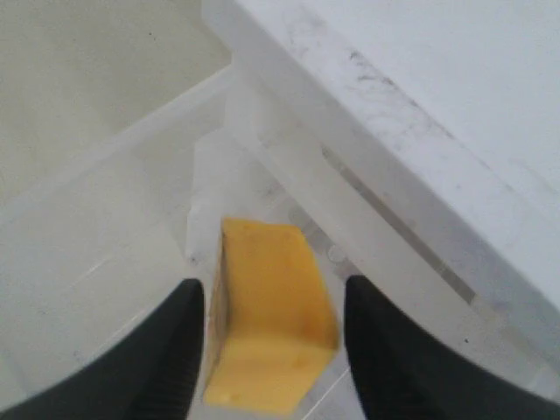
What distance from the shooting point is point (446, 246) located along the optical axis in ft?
0.40

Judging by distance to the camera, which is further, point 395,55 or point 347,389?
point 347,389

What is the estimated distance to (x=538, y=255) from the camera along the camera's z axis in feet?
0.34

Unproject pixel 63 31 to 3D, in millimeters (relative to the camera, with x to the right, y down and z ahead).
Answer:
(-206, -154, 418)

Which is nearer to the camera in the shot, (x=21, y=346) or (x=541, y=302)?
(x=541, y=302)

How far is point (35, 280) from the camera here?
0.30 metres

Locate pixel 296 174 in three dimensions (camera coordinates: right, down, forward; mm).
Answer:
(8, -7, 179)

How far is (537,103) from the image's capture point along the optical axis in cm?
13.3

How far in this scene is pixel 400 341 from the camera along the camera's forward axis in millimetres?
86

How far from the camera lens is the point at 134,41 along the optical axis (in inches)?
16.87

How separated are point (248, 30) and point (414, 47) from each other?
0.05m

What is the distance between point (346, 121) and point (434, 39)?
0.145ft

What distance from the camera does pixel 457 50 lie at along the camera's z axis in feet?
0.45

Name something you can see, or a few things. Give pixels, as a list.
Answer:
- yellow sponge (268, 320)

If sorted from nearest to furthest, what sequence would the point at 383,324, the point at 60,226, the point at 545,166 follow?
the point at 383,324 < the point at 545,166 < the point at 60,226

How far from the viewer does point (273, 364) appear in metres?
0.12

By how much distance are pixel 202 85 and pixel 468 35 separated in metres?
0.31

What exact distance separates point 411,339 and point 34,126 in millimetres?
369
